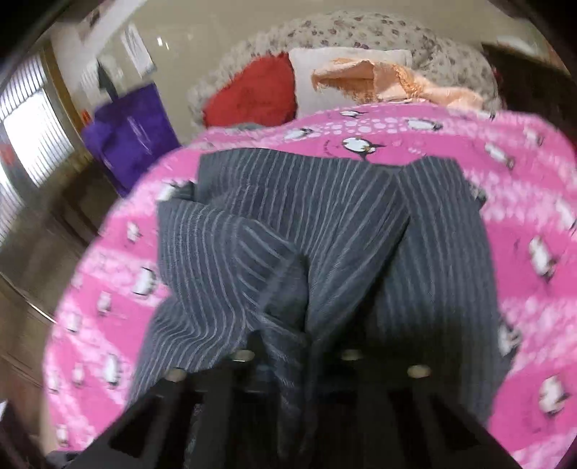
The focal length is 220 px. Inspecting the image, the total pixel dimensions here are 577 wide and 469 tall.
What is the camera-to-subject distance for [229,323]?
143 mm

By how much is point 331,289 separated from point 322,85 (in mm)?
644

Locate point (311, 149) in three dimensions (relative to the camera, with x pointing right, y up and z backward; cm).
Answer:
(2.7, 13.7, -26.6)

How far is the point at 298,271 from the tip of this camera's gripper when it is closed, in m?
0.03

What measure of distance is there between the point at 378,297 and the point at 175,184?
0.33m

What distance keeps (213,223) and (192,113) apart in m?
1.04

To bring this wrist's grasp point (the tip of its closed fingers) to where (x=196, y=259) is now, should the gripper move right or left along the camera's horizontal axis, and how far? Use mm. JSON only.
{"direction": "left", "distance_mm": 69}

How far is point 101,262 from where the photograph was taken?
32.7cm

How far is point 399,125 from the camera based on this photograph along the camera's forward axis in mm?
250

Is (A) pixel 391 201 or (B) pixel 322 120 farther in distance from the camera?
(B) pixel 322 120

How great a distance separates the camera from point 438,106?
0.902ft

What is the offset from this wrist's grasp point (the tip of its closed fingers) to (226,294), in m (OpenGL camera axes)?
(-0.044, 0.010, -0.014)

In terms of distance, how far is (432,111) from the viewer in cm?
25.9

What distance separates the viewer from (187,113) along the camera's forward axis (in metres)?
0.84

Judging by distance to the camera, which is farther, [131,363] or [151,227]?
[151,227]

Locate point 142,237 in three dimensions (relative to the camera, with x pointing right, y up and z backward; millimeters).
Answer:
(-249, 29, -315)

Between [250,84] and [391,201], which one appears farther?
[250,84]

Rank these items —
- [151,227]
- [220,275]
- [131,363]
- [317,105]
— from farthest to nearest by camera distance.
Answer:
1. [317,105]
2. [151,227]
3. [131,363]
4. [220,275]

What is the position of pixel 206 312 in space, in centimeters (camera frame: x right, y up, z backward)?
(-6.1, -4.1, -15.0)

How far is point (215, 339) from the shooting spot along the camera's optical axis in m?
0.14

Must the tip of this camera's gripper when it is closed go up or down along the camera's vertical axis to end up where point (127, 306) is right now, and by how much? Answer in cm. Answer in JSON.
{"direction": "down", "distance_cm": 3.6}

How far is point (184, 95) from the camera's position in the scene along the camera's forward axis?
2.588 ft

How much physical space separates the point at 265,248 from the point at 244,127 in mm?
498

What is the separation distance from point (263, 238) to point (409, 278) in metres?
0.10

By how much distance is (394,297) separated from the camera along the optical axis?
0.12 m

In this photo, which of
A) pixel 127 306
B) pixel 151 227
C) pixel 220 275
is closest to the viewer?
pixel 220 275

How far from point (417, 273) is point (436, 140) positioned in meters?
0.20
